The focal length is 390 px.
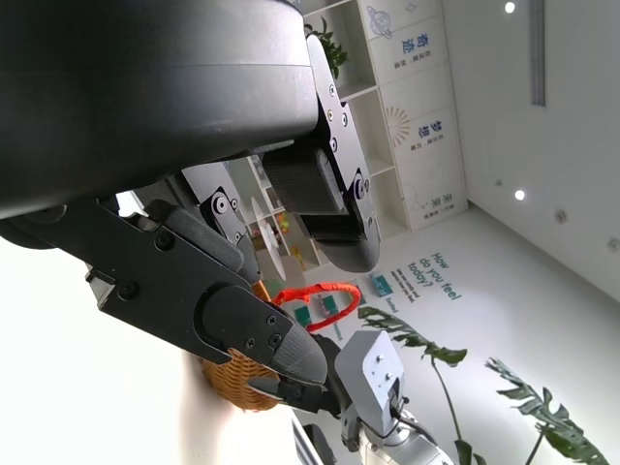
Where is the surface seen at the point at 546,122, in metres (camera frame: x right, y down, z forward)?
(1.682, -0.800, 2.765)

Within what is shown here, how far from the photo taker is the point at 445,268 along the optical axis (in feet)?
12.059

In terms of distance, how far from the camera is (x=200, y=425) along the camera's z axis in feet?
1.372

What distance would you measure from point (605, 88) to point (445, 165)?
188.7cm

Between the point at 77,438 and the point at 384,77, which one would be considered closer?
the point at 77,438

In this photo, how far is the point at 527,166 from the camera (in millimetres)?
3146

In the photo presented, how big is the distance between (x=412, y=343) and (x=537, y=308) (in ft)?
5.268

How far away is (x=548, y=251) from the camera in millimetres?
3320

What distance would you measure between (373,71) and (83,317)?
3693 mm

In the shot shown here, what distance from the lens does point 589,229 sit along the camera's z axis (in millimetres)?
2781

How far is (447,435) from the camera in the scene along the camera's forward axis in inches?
98.90

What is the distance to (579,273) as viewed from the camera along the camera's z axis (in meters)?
3.058

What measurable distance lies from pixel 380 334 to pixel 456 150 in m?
4.073

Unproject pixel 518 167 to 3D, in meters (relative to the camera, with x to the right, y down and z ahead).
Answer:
(1.734, -0.559, 3.253)

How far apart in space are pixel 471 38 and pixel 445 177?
4.645ft

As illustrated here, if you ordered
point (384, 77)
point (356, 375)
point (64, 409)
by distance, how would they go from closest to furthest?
1. point (64, 409)
2. point (356, 375)
3. point (384, 77)

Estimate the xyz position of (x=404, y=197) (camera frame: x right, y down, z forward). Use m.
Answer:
(0.964, -0.383, 4.158)

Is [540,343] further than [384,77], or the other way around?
[384,77]

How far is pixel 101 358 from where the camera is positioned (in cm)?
30.0

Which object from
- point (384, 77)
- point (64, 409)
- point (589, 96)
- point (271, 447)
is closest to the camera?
point (64, 409)

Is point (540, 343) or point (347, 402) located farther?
point (540, 343)

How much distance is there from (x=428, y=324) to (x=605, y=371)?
4.003 ft

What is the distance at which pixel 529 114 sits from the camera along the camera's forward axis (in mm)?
2892
